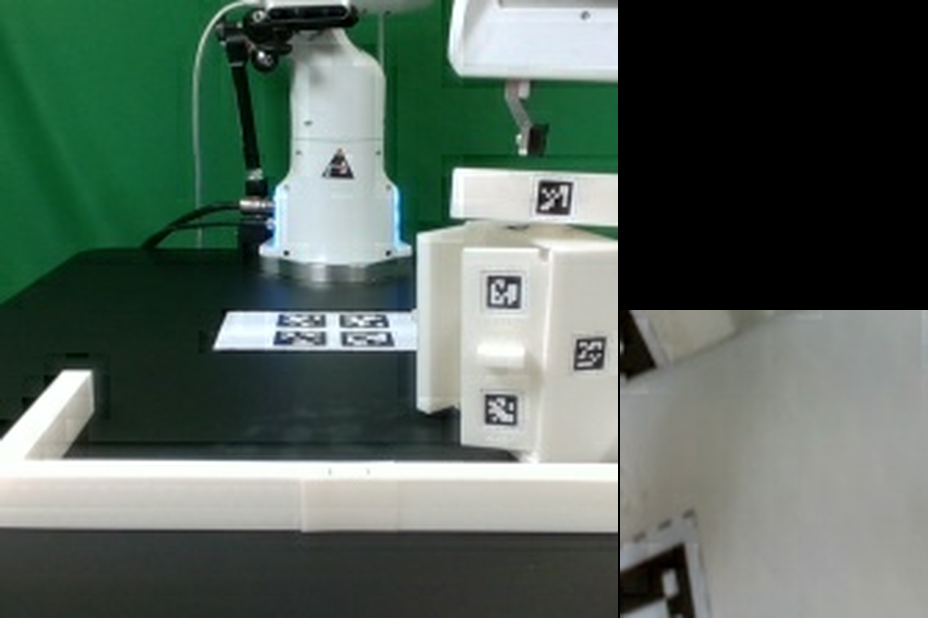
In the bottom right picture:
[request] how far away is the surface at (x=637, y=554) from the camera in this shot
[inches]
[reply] roughly 3.7 inches
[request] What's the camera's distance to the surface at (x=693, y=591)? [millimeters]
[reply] roughly 94 millimeters
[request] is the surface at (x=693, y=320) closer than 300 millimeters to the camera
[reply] yes
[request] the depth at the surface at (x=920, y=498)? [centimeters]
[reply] roughly 8.8 centimeters
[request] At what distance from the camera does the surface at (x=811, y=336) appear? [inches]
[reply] roughly 3.4 inches
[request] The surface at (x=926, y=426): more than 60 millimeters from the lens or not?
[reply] yes
